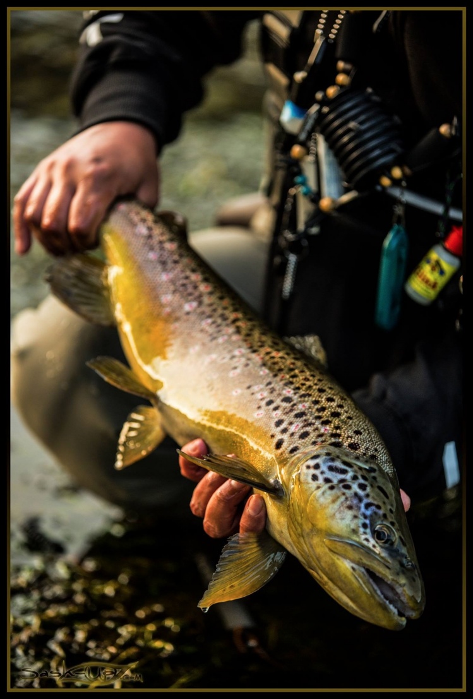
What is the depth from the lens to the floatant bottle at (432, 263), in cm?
91.7
